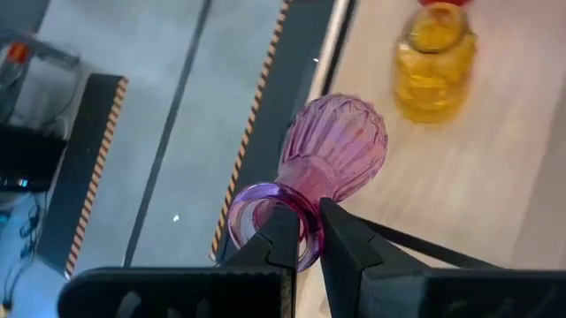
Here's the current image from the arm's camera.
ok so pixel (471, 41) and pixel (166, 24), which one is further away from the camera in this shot The more distant is pixel (166, 24).
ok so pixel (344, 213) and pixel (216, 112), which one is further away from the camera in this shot The more distant is pixel (216, 112).
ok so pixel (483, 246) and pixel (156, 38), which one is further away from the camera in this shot The more distant is pixel (156, 38).
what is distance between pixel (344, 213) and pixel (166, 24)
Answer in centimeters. 235 centimetres or so.
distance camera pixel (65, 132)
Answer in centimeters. Approximately 228 centimetres.
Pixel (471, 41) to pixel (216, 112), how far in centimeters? Looks like 160 centimetres.
